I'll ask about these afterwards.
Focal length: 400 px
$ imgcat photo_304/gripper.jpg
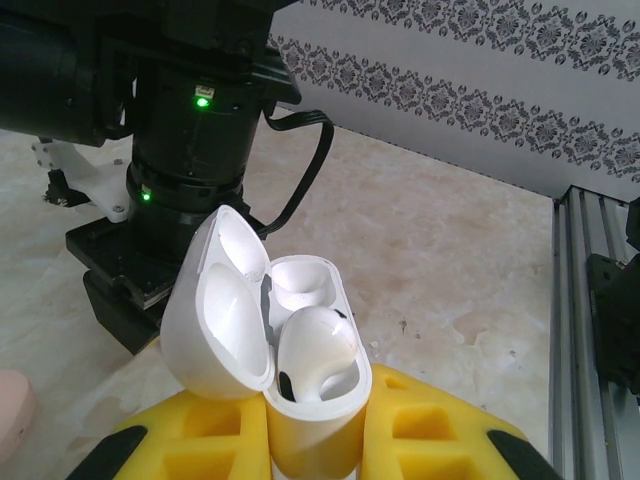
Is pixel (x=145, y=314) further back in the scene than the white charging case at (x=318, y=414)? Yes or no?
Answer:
Yes
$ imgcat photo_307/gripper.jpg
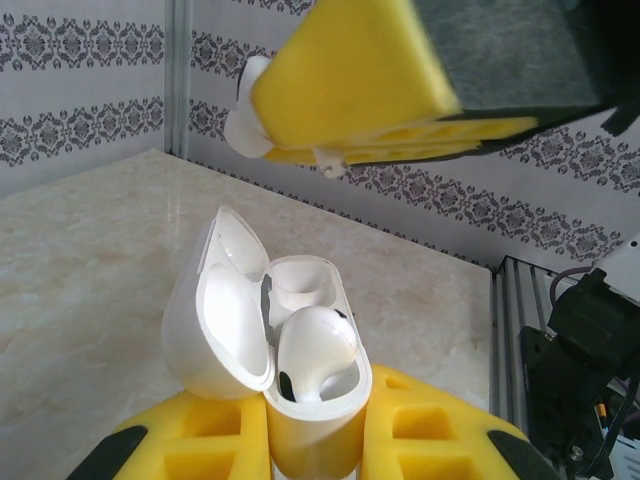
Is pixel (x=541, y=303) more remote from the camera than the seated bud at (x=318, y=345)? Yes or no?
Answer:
Yes
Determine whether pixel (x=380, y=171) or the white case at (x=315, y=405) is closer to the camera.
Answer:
The white case at (x=315, y=405) is the nearer one.
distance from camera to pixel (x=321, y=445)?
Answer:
Around 70 millimetres.
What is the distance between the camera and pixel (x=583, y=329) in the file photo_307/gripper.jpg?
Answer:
Somewhere near 375 millimetres.
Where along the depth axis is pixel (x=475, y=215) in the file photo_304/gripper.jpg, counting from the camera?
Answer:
Close to 534 millimetres.
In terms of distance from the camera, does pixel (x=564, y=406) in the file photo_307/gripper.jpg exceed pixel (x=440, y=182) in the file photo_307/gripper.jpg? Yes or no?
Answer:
No
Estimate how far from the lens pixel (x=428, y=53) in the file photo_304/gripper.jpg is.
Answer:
Its depth is about 654 millimetres.
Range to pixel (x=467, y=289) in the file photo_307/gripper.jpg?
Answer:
Around 600 millimetres.
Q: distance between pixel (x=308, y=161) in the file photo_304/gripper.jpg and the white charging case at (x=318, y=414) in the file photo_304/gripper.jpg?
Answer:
It's about 544 millimetres.
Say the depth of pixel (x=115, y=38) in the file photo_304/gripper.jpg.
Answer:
I'd estimate 146 millimetres.
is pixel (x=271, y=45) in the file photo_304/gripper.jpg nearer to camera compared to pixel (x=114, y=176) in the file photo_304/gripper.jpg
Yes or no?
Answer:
No
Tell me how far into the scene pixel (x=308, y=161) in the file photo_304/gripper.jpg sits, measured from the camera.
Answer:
About 590 millimetres.
